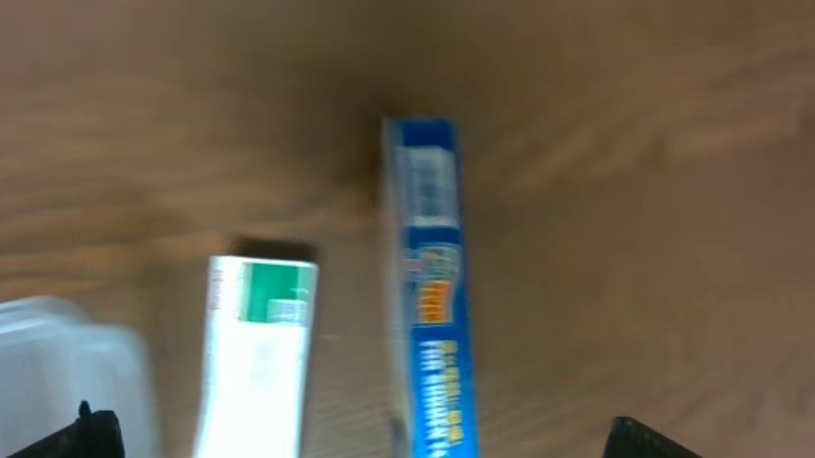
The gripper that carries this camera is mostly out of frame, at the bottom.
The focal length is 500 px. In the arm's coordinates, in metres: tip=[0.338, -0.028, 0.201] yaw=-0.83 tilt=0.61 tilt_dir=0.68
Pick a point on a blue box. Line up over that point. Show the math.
Blue box: at (435, 385)
Where the gripper would land: (346, 393)
Offset right in the image ≈ 0.034 m
Offset up in the image ≈ 0.009 m
Image right, in the arm's axes = (cos(yaw), sin(yaw)) = (cos(-0.83), sin(-0.83)) = (0.675, -0.738)
Image up, in the arm's axes = (-sin(yaw), cos(yaw)) = (0.738, 0.675)
Move = offset right * image right + offset up * image up = 0.034 * (0.675, -0.738) + 0.009 * (0.738, 0.675) = (0.030, -0.019) m
New position = tip + move = (0.338, -0.028) + (0.030, -0.019) = (0.368, -0.047) m
Length of the move = sqrt(0.030^2 + (-0.019)^2) = 0.036 m
Lined up already (within 0.02 m)? 0.036 >= 0.02, so no
